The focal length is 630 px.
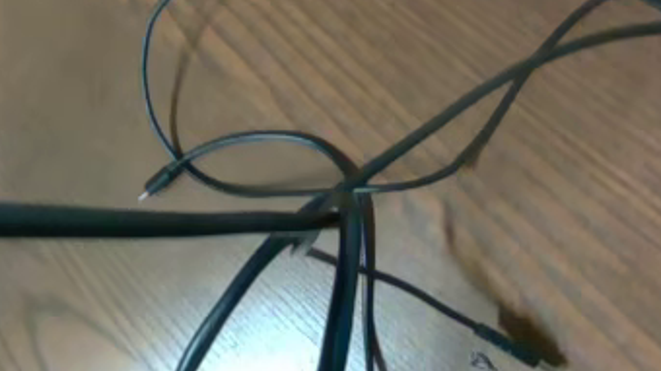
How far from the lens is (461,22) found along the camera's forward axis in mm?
371

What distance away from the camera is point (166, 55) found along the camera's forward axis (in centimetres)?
42.7

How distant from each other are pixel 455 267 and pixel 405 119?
0.292ft

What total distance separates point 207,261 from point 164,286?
1.42 inches

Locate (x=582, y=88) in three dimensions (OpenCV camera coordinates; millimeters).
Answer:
(130, -50, 349)

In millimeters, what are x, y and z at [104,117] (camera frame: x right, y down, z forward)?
(-160, -48, 436)

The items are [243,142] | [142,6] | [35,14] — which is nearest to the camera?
[243,142]

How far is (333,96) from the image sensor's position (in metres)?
0.39

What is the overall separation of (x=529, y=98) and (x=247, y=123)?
0.545 ft

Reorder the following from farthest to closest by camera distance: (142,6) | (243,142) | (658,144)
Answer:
(142,6)
(243,142)
(658,144)

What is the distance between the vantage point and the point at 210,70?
415mm

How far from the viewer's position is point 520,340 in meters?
0.34

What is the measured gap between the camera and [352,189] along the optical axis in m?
0.37

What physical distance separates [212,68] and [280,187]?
94mm

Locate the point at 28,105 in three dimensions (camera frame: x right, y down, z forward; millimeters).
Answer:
(-228, -60, 458)

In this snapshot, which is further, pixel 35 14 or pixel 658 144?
pixel 35 14

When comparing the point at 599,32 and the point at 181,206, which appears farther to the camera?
the point at 181,206

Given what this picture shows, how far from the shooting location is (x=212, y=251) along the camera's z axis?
0.40 meters

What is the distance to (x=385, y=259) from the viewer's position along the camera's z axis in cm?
36.7

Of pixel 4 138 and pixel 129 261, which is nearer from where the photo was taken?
pixel 129 261

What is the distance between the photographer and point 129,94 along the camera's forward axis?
0.43 metres

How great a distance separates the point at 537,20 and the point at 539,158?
7.5 cm

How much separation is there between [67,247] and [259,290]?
0.15m
